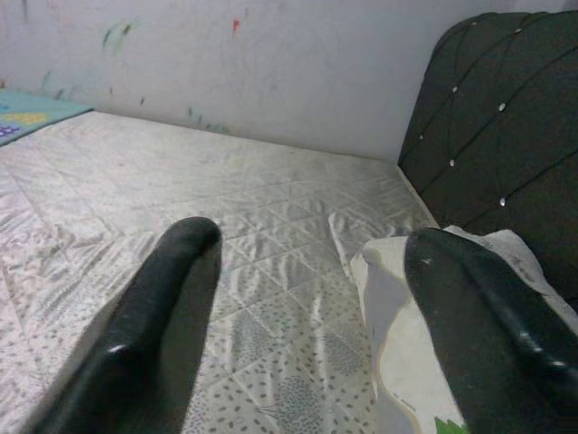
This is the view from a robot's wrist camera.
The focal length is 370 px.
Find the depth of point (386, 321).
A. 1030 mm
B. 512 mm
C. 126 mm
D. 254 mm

B.

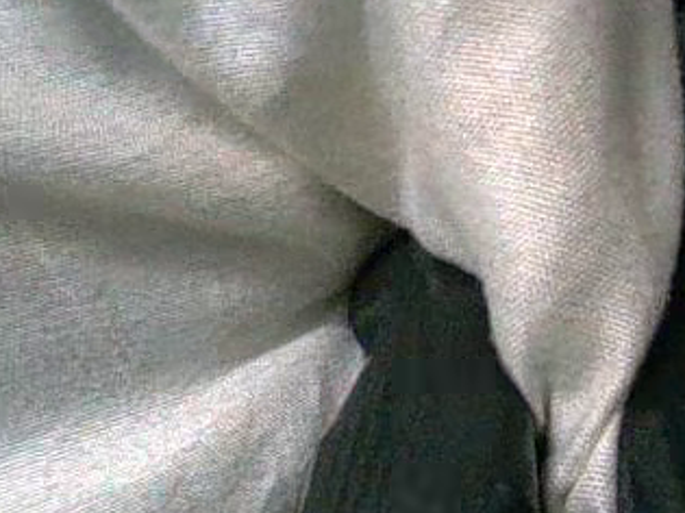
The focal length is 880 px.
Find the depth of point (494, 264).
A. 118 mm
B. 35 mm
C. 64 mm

C.

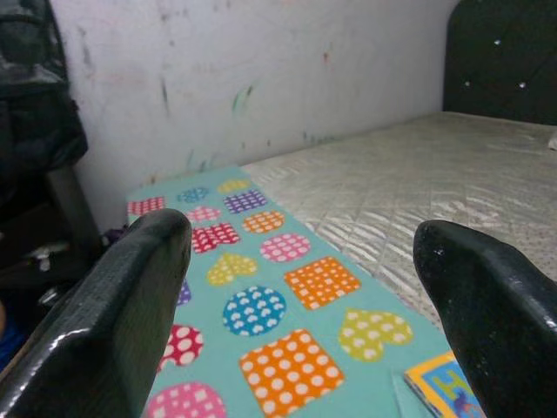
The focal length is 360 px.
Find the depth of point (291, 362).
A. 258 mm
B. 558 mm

B.

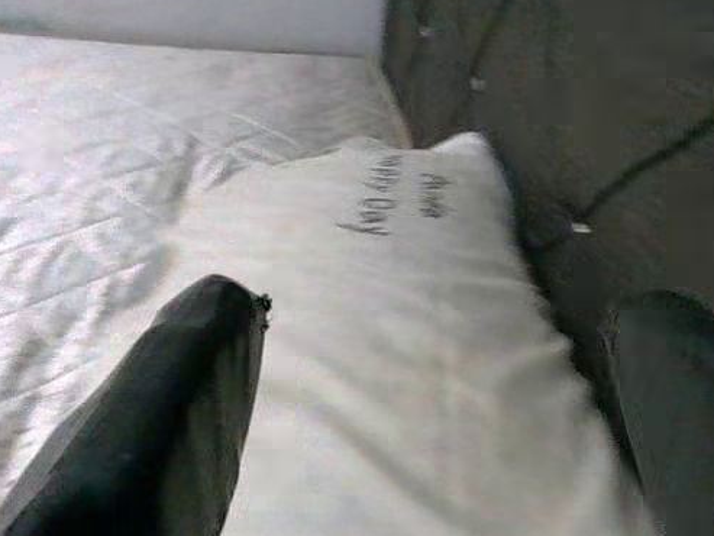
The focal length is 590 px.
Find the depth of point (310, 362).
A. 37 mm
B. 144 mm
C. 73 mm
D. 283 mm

D.

